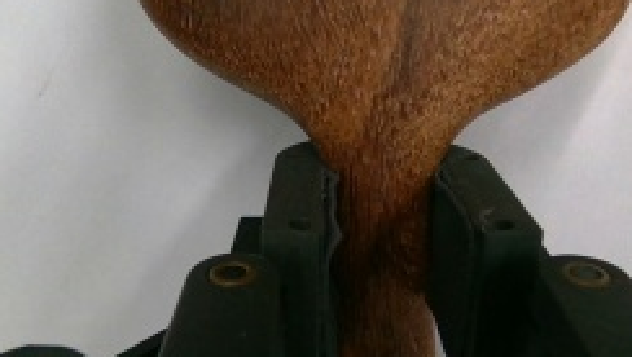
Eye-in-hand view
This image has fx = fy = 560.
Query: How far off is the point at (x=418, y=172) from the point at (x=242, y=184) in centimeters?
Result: roughly 4.6 centimeters
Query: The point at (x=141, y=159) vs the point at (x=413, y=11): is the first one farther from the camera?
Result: yes
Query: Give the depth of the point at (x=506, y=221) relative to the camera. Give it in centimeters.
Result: roughly 7.5 centimeters
